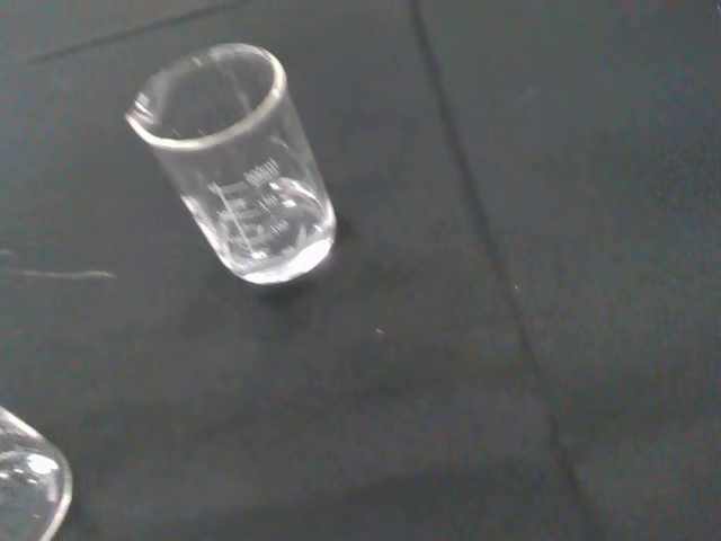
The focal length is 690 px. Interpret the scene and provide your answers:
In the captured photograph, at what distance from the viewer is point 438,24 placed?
46.6cm

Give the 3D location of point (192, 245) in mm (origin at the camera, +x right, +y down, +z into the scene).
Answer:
(-95, -15, 383)

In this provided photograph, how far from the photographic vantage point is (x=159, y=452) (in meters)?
0.303

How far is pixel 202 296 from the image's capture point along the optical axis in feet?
1.169

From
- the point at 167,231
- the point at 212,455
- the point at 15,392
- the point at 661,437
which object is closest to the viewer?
the point at 661,437

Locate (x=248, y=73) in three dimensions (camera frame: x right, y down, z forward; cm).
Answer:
(-5.3, -9.1, 31.8)

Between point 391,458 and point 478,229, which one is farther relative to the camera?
point 478,229

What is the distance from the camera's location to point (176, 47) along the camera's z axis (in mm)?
523

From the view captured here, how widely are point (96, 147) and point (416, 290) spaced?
260 millimetres

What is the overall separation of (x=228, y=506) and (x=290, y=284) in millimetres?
113

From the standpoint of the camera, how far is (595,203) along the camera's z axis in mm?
339

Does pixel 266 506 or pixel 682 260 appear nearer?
pixel 266 506

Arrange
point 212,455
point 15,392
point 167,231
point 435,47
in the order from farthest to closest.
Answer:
point 435,47, point 167,231, point 15,392, point 212,455

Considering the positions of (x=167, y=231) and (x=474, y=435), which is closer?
(x=474, y=435)

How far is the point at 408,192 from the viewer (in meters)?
0.373

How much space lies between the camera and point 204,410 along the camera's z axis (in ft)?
1.024

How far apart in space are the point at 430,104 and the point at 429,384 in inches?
7.56

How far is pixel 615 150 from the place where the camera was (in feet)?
1.176

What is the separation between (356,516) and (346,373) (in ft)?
0.211

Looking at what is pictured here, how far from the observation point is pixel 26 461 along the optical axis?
308mm

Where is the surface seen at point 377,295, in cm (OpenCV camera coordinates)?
(0.7, 1.2, 33.2)

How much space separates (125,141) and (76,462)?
23.0 centimetres

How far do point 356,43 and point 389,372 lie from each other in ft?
0.868
